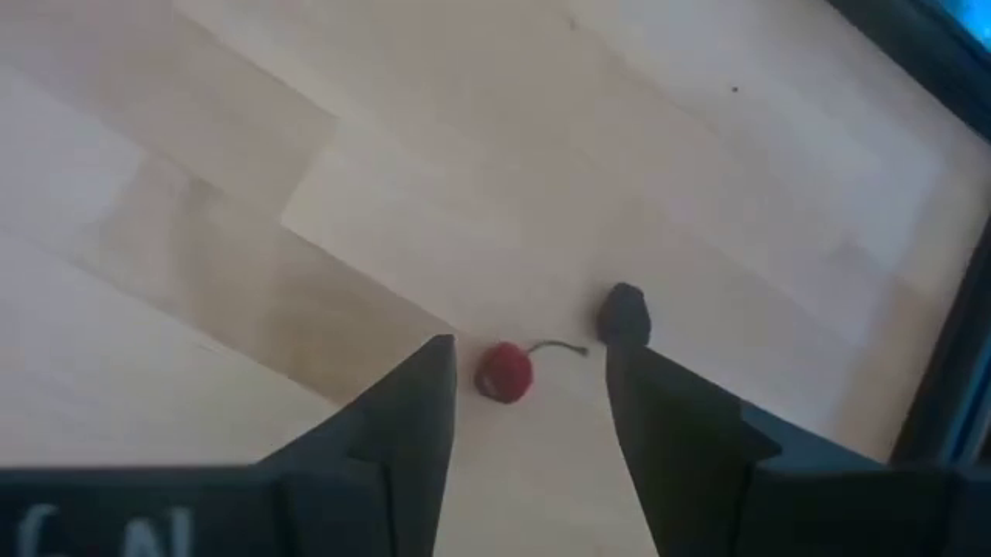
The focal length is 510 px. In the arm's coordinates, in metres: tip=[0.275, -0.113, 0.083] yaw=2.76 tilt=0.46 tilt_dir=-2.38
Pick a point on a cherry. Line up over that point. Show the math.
Cherry: at (507, 373)
Going straight down, the gripper lands at: (473, 338)
Error right in the image ≈ 0.013 m
Error up in the image ≈ -0.014 m
Image right, in the arm's axes = (cos(yaw), sin(yaw)) = (cos(2.76), sin(2.76)) = (-0.928, 0.372)
Image up, in the arm's axes = (-sin(yaw), cos(yaw)) = (-0.372, -0.928)
Move = error right * image right + error up * image up = 0.013 * (-0.928, 0.372) + (-0.014) * (-0.372, -0.928) = (-0.007, 0.018) m
Goal = tip + move = (0.275, -0.113) + (-0.007, 0.018) = (0.268, -0.095) m
Distance to move = sqrt((-0.007)^2 + 0.018^2) = 0.019 m
Lined up already (within 0.02 m)? 0.019 < 0.02, so yes
